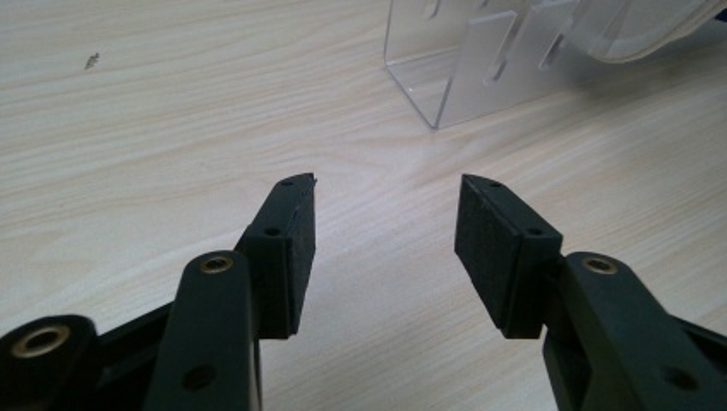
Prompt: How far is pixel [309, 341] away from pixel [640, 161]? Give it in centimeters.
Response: The estimated distance from pixel [640, 161] to pixel [309, 341] is 21.0 cm.

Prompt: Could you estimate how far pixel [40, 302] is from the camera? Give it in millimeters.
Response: The camera sees pixel [40, 302] at a depth of 149 mm.

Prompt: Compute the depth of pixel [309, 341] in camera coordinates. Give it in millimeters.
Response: Pixel [309, 341] sits 148 mm from the camera.

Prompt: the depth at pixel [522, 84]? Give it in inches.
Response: Pixel [522, 84] sits 8.4 in from the camera.

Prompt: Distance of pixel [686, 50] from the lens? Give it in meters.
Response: Pixel [686, 50] has a depth from the camera of 0.280 m.

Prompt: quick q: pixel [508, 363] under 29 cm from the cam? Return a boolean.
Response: true

